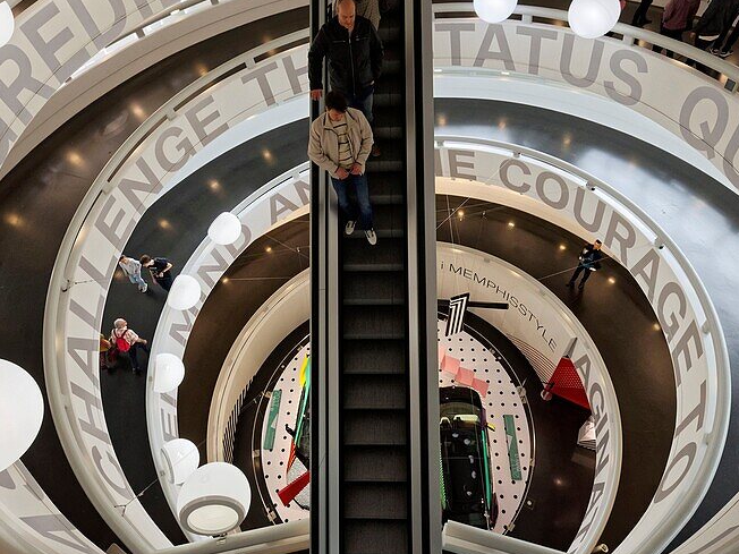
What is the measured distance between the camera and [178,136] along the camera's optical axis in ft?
31.6

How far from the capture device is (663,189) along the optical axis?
1050 cm

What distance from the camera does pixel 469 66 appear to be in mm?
10866

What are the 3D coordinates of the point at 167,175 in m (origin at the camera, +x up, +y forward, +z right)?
(1.69, 9.76, -3.33)

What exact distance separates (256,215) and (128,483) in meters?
5.38

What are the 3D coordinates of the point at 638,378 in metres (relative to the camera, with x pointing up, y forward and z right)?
(-1.77, 10.63, 4.73)

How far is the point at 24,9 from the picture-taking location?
7.33 metres

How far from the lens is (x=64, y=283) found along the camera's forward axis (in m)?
6.10

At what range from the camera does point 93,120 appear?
941 cm

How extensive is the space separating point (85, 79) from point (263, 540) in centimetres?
791

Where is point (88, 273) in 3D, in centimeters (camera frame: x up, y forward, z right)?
(6, 826, -388)

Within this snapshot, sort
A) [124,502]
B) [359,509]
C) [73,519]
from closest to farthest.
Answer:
[359,509], [73,519], [124,502]

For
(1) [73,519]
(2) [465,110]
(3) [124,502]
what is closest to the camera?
(1) [73,519]

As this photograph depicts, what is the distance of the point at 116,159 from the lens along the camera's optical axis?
6.85 meters

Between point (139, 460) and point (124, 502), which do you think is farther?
point (139, 460)

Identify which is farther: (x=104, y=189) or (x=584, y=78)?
(x=584, y=78)

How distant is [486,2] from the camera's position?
27.0 feet

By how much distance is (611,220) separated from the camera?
34.6 ft

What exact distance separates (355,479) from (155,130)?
6.89 m

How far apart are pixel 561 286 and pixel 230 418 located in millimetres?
7769

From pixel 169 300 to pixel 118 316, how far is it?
1.07 meters

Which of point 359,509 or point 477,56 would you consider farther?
point 477,56

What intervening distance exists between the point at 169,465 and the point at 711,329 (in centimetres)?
736
